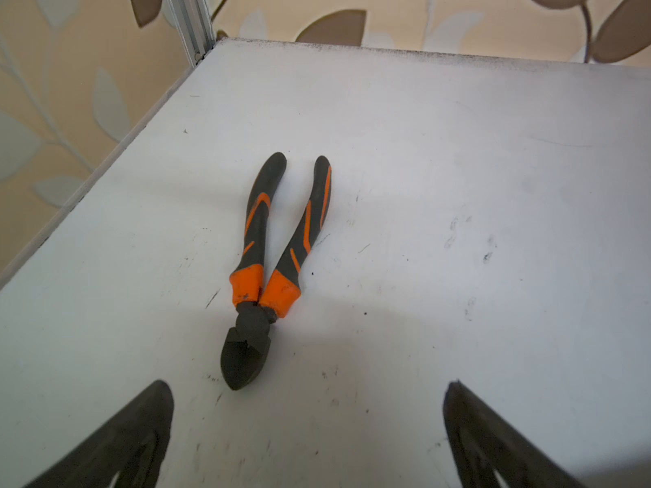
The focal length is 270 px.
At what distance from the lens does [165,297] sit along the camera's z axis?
17.0 centimetres

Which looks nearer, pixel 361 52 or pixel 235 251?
pixel 235 251

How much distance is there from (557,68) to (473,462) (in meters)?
0.403

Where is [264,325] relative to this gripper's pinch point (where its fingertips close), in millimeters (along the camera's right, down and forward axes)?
(-28, -9, 55)

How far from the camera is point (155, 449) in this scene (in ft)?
0.272

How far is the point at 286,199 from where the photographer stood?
214 millimetres

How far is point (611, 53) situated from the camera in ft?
1.124

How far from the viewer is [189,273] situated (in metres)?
0.179

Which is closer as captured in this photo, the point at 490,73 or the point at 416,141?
the point at 416,141

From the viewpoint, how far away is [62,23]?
0.240 metres

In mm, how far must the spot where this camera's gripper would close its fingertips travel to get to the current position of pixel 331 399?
55

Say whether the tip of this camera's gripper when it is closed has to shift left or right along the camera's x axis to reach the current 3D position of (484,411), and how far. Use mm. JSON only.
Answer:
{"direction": "right", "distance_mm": 52}

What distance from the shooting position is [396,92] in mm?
295

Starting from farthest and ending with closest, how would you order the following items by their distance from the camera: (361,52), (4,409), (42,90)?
(361,52), (42,90), (4,409)

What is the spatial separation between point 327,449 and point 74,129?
35.8 cm

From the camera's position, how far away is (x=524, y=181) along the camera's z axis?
0.227 meters

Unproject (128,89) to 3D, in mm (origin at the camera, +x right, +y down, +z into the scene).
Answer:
(-243, -177, 318)

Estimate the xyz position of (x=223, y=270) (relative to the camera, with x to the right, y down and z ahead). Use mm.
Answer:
(-70, 17, 181)

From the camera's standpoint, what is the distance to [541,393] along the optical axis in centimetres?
14.7

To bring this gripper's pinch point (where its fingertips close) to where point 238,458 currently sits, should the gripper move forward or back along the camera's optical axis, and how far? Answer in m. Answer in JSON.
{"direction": "forward", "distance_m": 0.034}

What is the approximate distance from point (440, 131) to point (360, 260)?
15.5 cm

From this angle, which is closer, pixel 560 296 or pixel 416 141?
pixel 560 296

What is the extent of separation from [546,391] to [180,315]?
0.206 m

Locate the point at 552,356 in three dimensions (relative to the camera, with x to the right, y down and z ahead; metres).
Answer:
(0.123, 0.057, 0.157)

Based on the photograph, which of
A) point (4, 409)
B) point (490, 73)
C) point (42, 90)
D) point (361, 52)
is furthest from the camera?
point (361, 52)

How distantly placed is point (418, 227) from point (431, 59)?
9.63 inches

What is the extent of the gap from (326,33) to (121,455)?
0.454 meters
